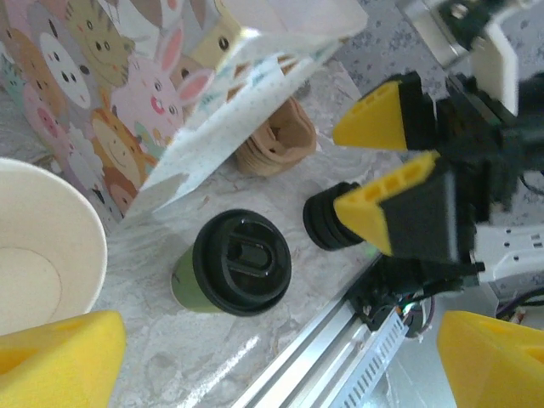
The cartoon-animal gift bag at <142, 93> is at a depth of 18 cm.
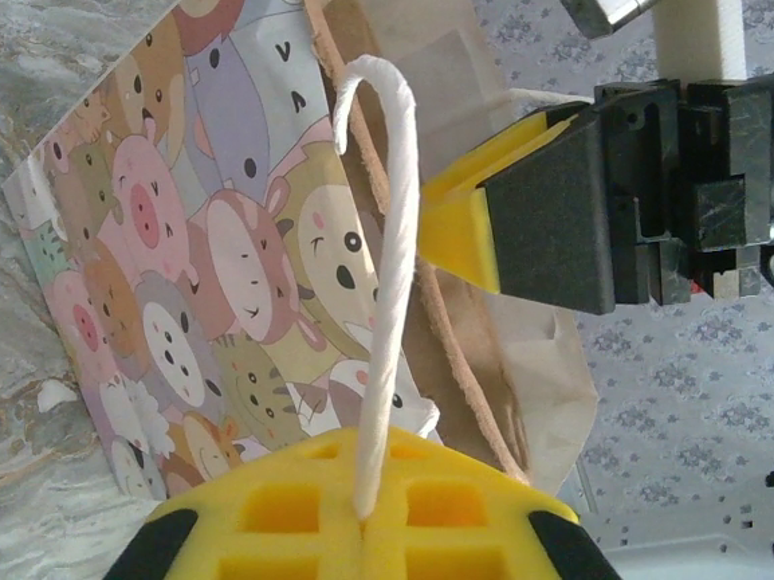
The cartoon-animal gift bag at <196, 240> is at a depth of 19 cm.
